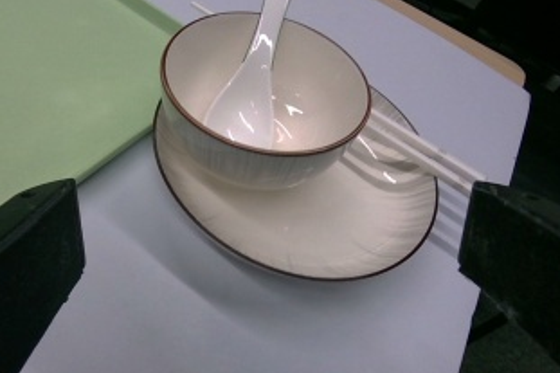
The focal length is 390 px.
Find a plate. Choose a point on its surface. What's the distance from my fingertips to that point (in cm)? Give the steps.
Where the fingertips would meet: at (268, 191), depth ≈ 11.2 cm
Plate: at (337, 227), depth ≈ 24.0 cm
Forward = object depth − fingertip depth = 24.0 − 11.2 = 12.8 cm
Right of the fingertips ≈ 5.3 cm
Down from the fingertips ≈ 3.0 cm
Straight-line distance = √(forward² + right² + down²) = √(12.8² + 5.3² + 3.0²) = 14.2 cm
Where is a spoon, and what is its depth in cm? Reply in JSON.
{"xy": [242, 112], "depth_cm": 24.1}
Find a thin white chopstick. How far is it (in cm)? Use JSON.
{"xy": [438, 163], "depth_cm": 25.9}
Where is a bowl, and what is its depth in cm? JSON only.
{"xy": [321, 90], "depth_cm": 25.2}
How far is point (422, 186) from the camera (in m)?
0.25
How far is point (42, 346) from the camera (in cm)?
17.3
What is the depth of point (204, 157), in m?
0.19
